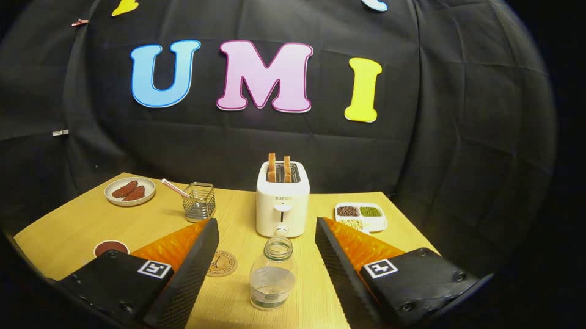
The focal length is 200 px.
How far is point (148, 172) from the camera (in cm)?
77.4
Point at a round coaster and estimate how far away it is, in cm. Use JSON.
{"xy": [222, 268], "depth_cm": 31.1}
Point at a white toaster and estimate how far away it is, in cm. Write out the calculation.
Location: (282, 196)
Opposite edges: (256, 198), (308, 198)
Size in the image = 308 - 256 = 52 px
Actual size: about 11.1 cm
Distance = focal length * actual size / size in the image = 200 * 11.1 / 52 = 42.7 cm
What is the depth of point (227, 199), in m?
0.609
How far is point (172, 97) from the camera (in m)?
0.690
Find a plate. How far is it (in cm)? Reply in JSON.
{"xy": [116, 184], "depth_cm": 57.2}
